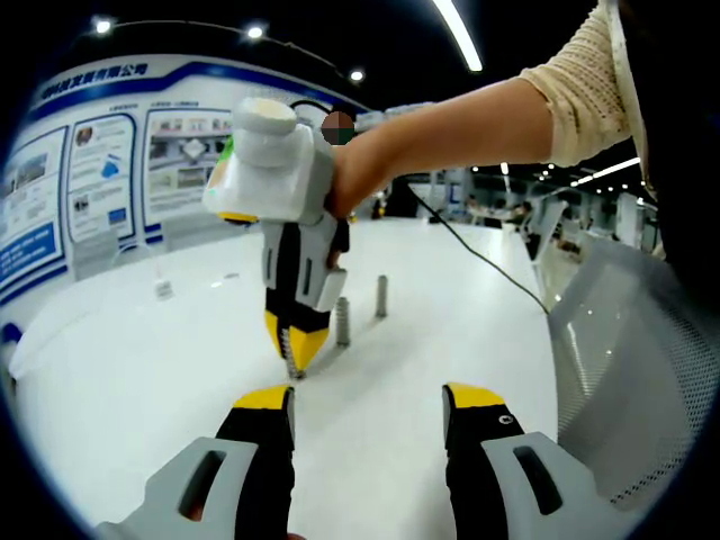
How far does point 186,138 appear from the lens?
1.37 meters

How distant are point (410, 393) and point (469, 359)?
0.287 ft

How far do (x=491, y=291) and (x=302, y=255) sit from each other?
0.39 m

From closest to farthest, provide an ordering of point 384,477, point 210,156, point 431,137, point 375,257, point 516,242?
point 384,477 < point 431,137 < point 375,257 < point 516,242 < point 210,156

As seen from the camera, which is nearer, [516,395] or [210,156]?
[516,395]

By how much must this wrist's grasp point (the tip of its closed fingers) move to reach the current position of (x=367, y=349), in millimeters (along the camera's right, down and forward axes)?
(0, 24, 143)

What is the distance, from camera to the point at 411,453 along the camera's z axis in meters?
0.13

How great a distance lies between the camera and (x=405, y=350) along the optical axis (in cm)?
25.6

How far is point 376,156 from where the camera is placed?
0.16 metres

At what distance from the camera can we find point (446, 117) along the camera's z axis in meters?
0.15

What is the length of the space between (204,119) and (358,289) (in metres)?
2.26

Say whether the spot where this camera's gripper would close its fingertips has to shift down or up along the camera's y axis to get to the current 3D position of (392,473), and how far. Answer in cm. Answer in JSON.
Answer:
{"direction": "down", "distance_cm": 7.2}

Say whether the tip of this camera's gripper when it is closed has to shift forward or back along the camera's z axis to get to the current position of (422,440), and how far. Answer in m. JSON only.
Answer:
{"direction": "forward", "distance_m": 0.027}

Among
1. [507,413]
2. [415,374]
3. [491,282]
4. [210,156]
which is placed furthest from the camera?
[210,156]

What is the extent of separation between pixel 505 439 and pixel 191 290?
51.9cm

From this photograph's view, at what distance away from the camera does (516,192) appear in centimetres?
417.1

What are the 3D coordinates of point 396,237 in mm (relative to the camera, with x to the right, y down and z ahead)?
(131, -151, 939)

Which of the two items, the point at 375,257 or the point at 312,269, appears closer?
the point at 312,269

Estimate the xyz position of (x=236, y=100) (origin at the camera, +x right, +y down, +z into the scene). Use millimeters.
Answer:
(-1238, -1706, 1611)

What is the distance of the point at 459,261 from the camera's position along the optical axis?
62.2cm

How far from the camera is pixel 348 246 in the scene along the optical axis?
16.6 cm

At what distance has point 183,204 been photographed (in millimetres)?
1559

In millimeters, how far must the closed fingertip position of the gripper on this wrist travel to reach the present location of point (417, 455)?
78

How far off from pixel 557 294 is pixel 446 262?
264.1cm

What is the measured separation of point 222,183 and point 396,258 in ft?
1.83

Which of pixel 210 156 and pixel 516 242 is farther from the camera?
pixel 210 156

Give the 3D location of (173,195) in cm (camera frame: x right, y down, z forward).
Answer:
(-160.3, -67.9, 145.5)
